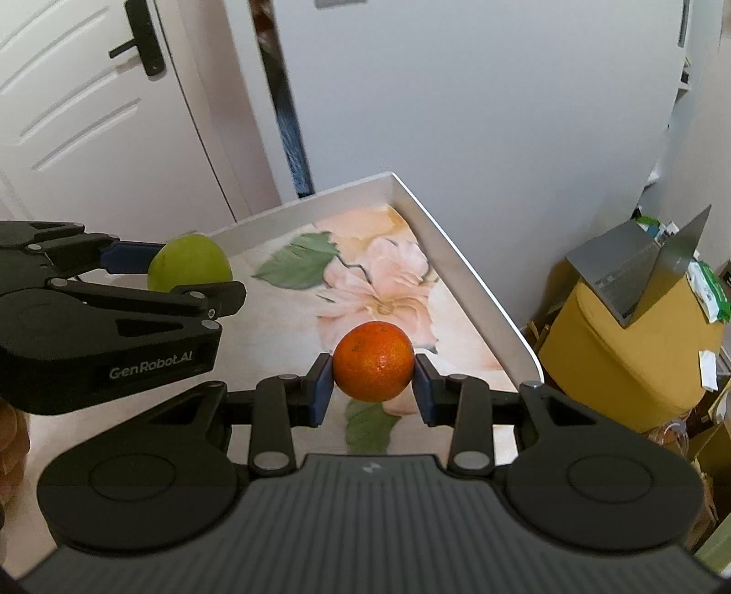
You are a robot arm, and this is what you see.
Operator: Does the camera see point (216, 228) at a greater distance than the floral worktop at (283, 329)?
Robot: yes
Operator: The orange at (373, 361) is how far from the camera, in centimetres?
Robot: ~12.5 cm
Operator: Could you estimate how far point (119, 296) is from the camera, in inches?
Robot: ~3.9 in
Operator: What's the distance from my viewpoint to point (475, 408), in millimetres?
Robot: ~78 mm
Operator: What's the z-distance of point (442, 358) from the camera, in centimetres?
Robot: ~20.4 cm
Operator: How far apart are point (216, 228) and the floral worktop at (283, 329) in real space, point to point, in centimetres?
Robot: ~113.8 cm
